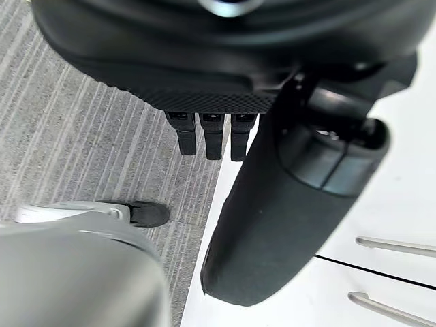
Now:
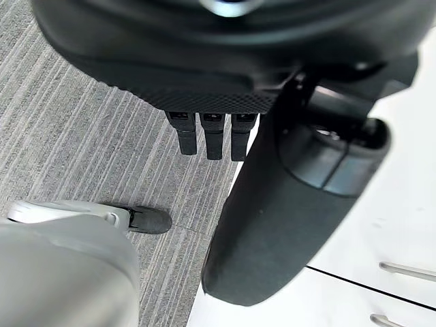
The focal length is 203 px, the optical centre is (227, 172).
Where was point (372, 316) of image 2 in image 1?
[349, 294]
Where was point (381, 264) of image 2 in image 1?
[357, 239]
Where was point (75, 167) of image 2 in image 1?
[52, 167]
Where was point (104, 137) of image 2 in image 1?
[80, 134]
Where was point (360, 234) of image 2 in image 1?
hidden
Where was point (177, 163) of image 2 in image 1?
[160, 155]
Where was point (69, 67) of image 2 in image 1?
[37, 63]
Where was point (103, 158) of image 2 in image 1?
[81, 155]
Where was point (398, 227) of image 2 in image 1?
[375, 200]
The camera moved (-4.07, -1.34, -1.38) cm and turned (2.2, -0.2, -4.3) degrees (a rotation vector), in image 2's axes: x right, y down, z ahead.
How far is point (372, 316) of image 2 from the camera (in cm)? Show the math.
In image 1: (349, 294)
Lens distortion: small
Corrected for the turn = (349, 294) rotated by (-2.2, 0.2, 4.3) degrees = (343, 314)
Disparity in x = 343 − 372 = -29 px
Pixels from centre = 343 − 227 = 116 px
Depth = (focal length × move right − pixels from centre × move ahead) / disparity = (203 × (-4.07) − 116 × (-1.38)) / (-29) = (-826.21 − (-160.08)) / (-29) = -666.13 / (-29) = 23.0 cm
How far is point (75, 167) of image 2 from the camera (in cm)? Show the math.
In image 1: (52, 167)
Lens distortion: small
Corrected for the turn = (52, 167) rotated by (-2.2, 0.2, 4.3) degrees = (54, 162)
Disparity in x = 54 − 75 = -21 px
Pixels from centre = 54 − 227 = -173 px
Depth = (focal length × move right − pixels from centre × move ahead) / disparity = (203 × (-4.07) − (-173) × (-1.38)) / (-21) = (-826.21 − 238.74) / (-21) = -1064.95 / (-21) = 50.7 cm
